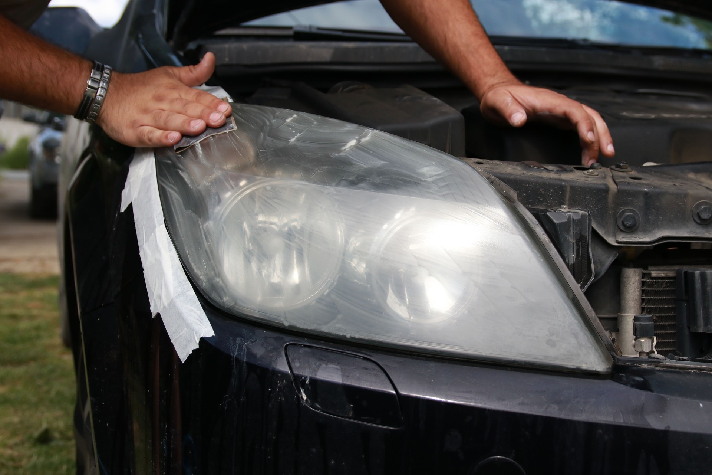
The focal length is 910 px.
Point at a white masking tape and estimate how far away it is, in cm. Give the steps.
Position in the image: (162, 260)
Opposite edges: (137, 149), (189, 354)
Span in pixels = √((189 - 137)² + (354 - 149)²) = 211 px
Real span ≈ 25.3 cm
Distance = focal length × real span / span in pixels = 910 × 25.3 / 211 = 109.1 cm
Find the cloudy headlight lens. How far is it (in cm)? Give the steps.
Position in the image: (366, 243)
Opposite edges: (160, 169), (609, 357)
Span in pixels = √((609 - 160)² + (357 - 169)²) = 487 px
Real span ≈ 56.6 cm
Distance = focal length × real span / span in pixels = 910 × 56.6 / 487 = 105.8 cm
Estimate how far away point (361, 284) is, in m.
1.04
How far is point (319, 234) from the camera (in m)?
1.06
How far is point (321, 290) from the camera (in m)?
1.04
